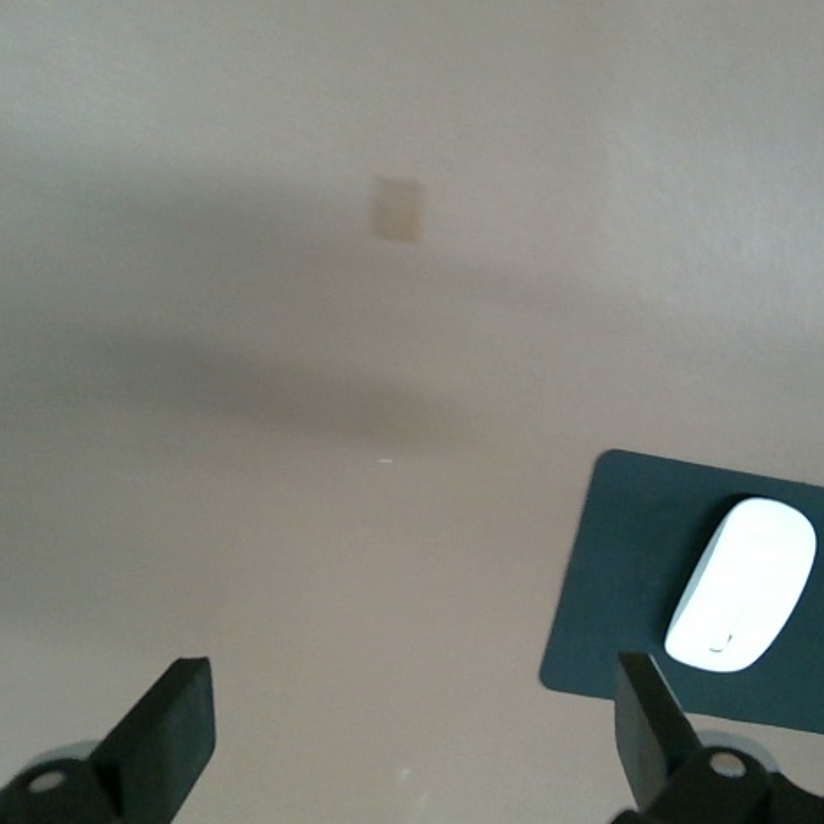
1. How wide does the hand have to open to take the mouse at pixel (745, 584)? Measure in inches.
2.4 inches wide.
2. What depth would a depth sensor at the camera report for the mouse at pixel (745, 584)? Measure in inches.
The mouse at pixel (745, 584) sits about 14.7 inches away.
